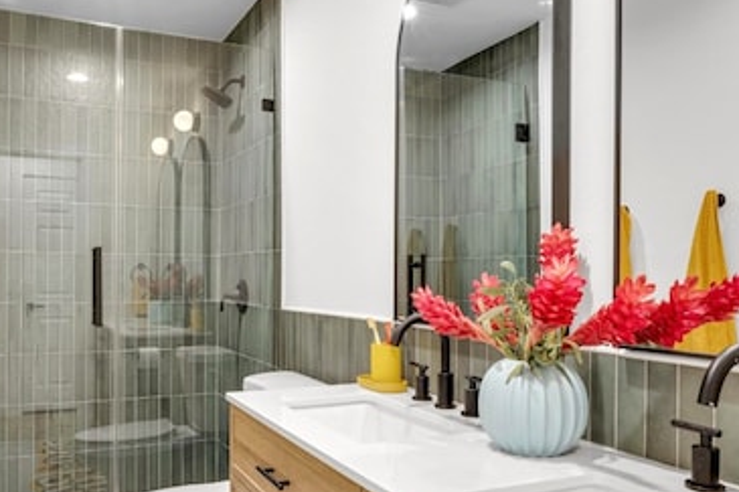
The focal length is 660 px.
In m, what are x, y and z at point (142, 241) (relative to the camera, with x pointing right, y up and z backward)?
(-1.02, 0.02, -2.90)

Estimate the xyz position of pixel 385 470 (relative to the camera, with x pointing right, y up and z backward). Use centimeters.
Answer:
(3, -39, -113)

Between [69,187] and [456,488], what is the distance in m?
2.36

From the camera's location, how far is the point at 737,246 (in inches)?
45.8

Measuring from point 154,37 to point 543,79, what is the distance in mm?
2194

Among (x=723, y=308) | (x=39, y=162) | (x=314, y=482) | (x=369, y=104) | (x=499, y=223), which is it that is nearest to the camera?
(x=723, y=308)

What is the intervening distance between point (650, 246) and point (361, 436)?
0.81m

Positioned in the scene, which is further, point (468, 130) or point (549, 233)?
point (468, 130)

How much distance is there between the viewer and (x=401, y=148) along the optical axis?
6.72 ft

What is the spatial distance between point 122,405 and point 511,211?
6.82 feet

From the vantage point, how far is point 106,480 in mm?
2837

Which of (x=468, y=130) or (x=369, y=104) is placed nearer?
(x=468, y=130)

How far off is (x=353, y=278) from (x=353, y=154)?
433 millimetres

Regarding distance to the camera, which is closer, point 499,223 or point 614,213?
point 614,213

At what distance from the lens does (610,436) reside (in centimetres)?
133

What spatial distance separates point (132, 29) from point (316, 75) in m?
1.09

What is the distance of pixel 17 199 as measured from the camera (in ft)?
8.87

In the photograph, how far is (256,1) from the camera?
324 centimetres

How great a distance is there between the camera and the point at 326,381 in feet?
7.75

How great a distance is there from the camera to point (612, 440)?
133 centimetres

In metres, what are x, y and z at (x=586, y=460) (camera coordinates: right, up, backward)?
(0.39, -0.39, -1.24)

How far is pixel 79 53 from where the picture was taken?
113 inches

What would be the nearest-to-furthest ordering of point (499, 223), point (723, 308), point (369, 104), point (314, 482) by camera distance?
point (723, 308), point (314, 482), point (499, 223), point (369, 104)
